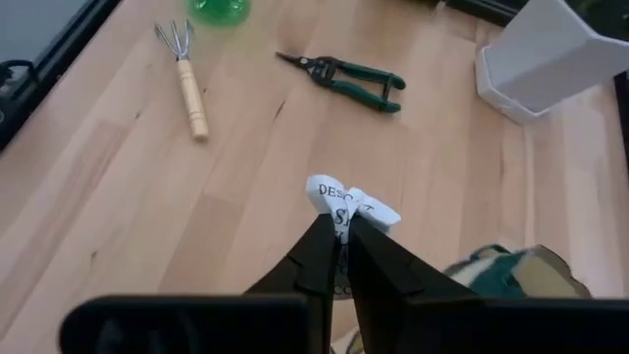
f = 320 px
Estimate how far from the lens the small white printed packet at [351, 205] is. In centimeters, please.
The depth is 10.7 cm.

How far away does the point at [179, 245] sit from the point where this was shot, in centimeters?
29.9 cm.

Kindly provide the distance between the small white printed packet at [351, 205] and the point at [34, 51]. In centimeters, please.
approx 41.7 cm

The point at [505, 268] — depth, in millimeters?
The point at [505, 268] sits about 210 mm away.

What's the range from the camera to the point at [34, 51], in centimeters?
I'd estimate 34.2 cm.

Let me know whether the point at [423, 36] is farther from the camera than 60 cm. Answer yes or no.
No.

